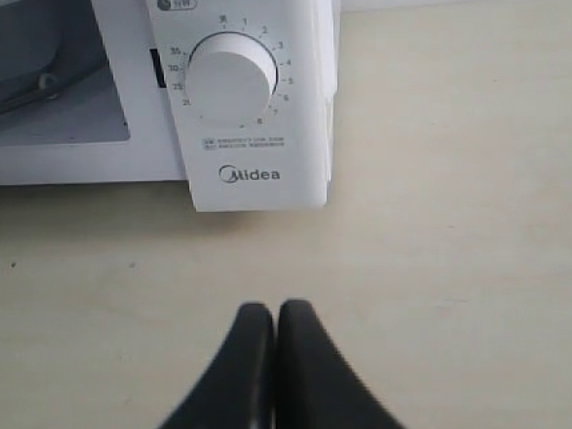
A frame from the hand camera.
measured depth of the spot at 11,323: 0.369 m
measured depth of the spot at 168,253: 0.400 m
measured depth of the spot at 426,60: 0.553 m
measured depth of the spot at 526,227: 0.385 m
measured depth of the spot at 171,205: 0.435 m
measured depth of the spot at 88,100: 0.452 m
